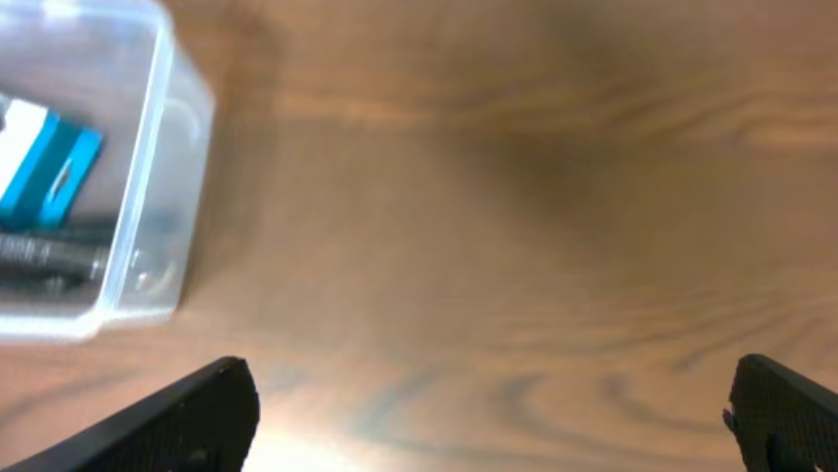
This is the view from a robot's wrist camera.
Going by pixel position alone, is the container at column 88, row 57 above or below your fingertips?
above
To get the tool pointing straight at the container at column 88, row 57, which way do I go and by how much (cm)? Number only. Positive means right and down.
[-29.2, -2.2]
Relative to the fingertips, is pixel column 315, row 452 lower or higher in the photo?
lower
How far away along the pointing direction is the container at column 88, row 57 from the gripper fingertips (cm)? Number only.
30.6
